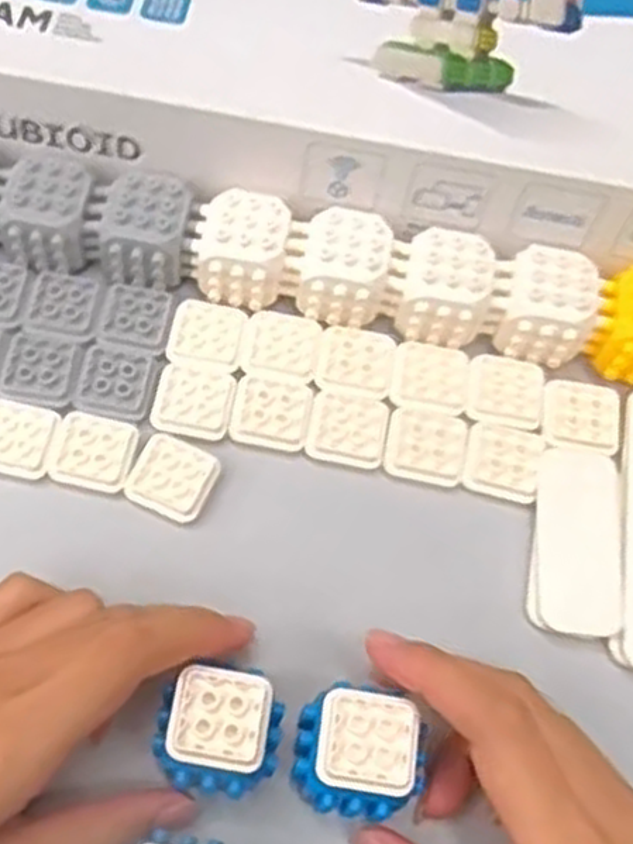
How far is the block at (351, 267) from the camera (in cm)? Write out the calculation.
Edges: (355, 209), (334, 325)
Actual size ≈ 4.3 cm
Size in the image = √((355 − 334)² + (325 − 209)²) = 118 px
Focal length ≈ 1010 px
Depth = focal length × actual size / size in the image = 1010 × 4.3 / 118 = 36.8 cm
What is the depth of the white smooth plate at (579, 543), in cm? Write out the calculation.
Edges: (577, 448), (577, 638)
Actual size ≈ 6.6 cm
Size in the image = 638 − 448 = 190 px
Depth = focal length × actual size / size in the image = 1010 × 6.6 / 190 = 35.1 cm
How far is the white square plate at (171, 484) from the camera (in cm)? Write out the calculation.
Edges: (136, 460), (209, 497)
Actual size ≈ 2.9 cm
Size in the image = √((209 − 136)² + (497 − 460)²) = 82 px
Depth = focal length × actual size / size in the image = 1010 × 2.9 / 82 = 35.7 cm
